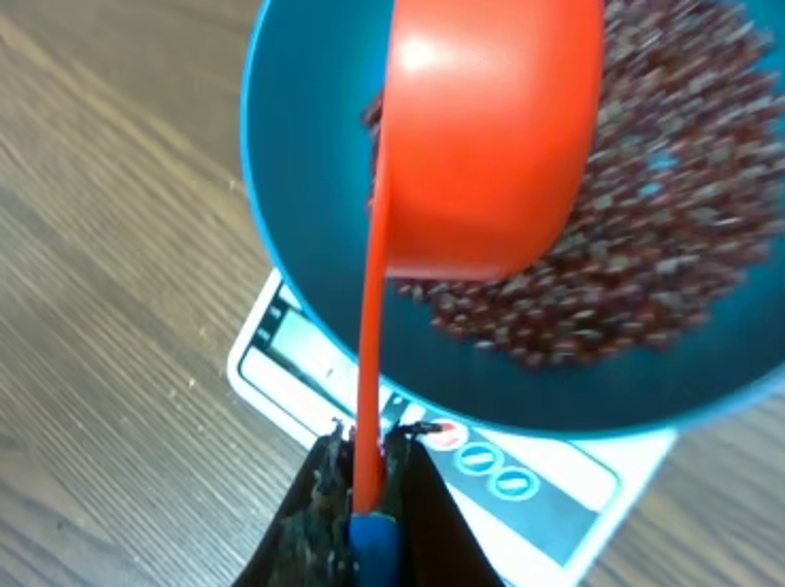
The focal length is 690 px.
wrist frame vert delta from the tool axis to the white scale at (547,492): down: 11 centimetres
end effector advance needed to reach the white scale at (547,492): 10 centimetres
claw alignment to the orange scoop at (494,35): right: 1 centimetre, up: 6 centimetres
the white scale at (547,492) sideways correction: right: 5 centimetres
